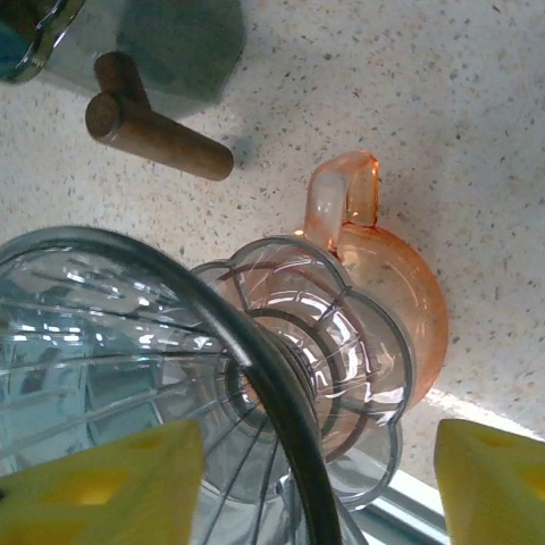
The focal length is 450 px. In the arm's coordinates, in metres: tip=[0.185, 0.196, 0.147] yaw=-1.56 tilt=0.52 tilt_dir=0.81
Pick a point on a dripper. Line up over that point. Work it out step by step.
Dripper: pixel (118, 342)
Spot straight below the gripper: (419, 322)
Error right in the image ≈ -0.060 m
Error up in the image ≈ 0.015 m (measured in the arm's xy plane; from this camera angle, the point appears below the landing spot)
Image right, in the arm's axes = (cos(yaw), sin(yaw)) = (cos(-1.56), sin(-1.56)) = (0.011, -1.000)
Image up, in the arm's axes = (-sin(yaw), cos(yaw)) = (1.000, 0.011)
Move = error right × image right + error up × image up = -0.060 × (0.011, -1.000) + 0.015 × (1.000, 0.011) = (0.014, 0.060) m
Target = tip + move = (0.185, 0.196) + (0.014, 0.060) = (0.199, 0.256) m
Distance to move = √(0.014² + 0.060²) = 0.062 m
Lined up to begin with (within 0.02 m)? 0.062 ≥ 0.02, so no
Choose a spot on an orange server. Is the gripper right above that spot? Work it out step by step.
Orange server: pixel (407, 285)
Spot straight below the gripper: (419, 322)
Error right in the image ≈ -0.006 m
Error up in the image ≈ 0.018 m
Image right, in the arm's axes = (cos(yaw), sin(yaw)) = (cos(-1.56), sin(-1.56)) = (0.011, -1.000)
Image up, in the arm's axes = (-sin(yaw), cos(yaw)) = (1.000, 0.011)
Move = error right × image right + error up × image up = -0.006 × (0.011, -1.000) + 0.018 × (1.000, 0.011) = (0.018, 0.006) m
Target = tip + move = (0.185, 0.196) + (0.018, 0.006) = (0.203, 0.202) m
Distance to move = √(0.018² + 0.006²) = 0.019 m
Lined up (within 0.02 m)? 0.019 < 0.02, so yes
